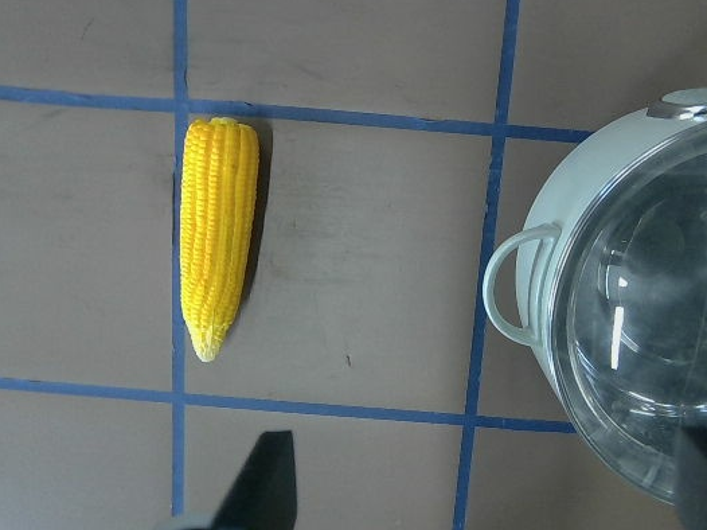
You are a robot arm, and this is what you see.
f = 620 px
(1) If this photo were flipped vertically, which side would the corn be on, left or right?
Solution: left
(2) Between the corn and the image centre, which has the larger pixel x-coordinate, the object or the centre?
Solution: the centre
